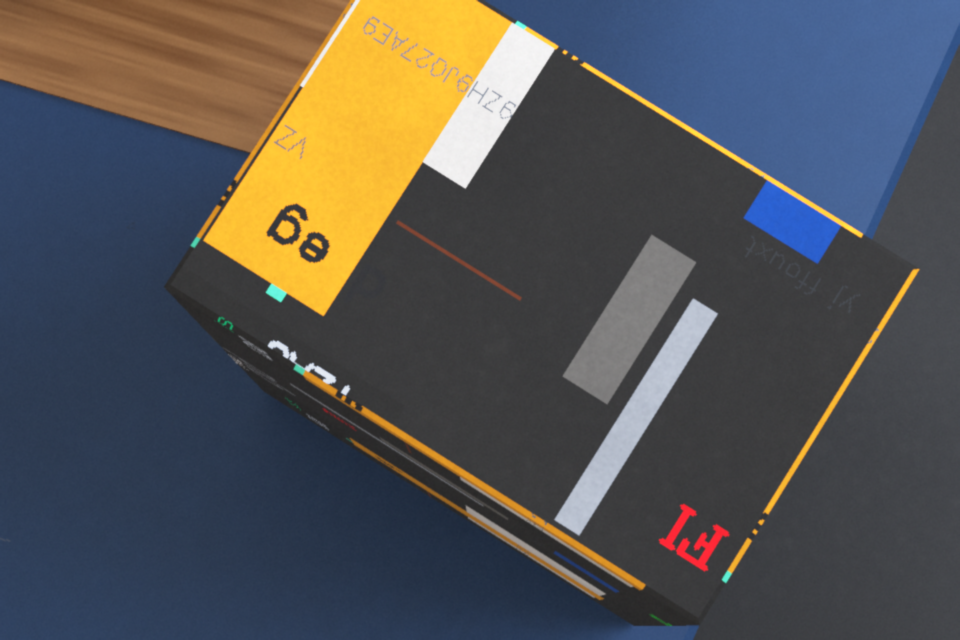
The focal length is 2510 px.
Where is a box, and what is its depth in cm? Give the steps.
Pixel: (538, 299)
Endpoints: (265, 132), (799, 461)
Span in the image = √((799 − 265)² + (461 − 132)²) = 627 px
Actual span ≈ 9.2 cm
Distance from the camera = focal length × actual span ÷ span in the image = 2510 × 9.2 ÷ 627 = 36.8 cm
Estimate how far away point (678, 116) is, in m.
0.543
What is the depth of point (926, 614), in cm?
134.0
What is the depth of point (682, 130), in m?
0.372
